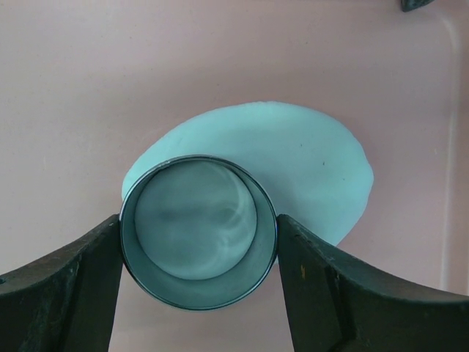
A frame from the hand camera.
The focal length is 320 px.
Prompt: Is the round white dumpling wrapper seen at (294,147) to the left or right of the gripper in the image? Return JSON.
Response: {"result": "right"}

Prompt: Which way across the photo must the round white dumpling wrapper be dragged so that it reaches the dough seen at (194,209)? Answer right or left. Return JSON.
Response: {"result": "left"}

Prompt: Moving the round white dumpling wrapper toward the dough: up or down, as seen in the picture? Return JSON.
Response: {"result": "down"}

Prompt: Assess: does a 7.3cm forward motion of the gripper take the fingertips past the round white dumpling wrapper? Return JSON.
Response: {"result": true}

